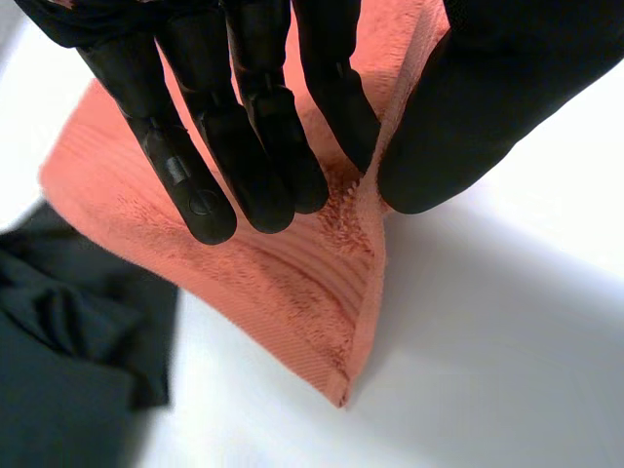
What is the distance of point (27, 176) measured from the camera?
1.636 ft
